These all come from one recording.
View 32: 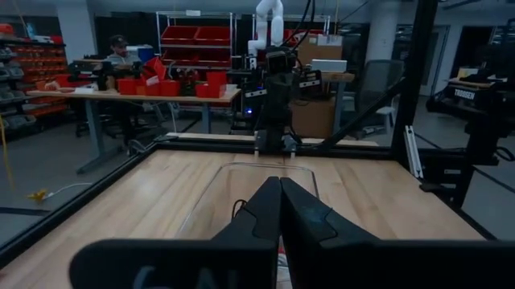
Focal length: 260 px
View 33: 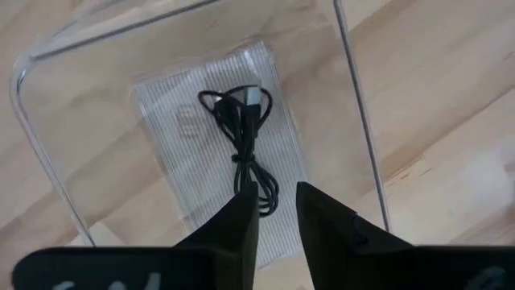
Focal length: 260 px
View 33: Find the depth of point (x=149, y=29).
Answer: 0.20 metres
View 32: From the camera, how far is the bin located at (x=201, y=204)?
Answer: 0.52 metres
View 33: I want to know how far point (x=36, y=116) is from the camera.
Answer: 0.20 metres
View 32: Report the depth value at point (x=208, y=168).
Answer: 0.68 metres
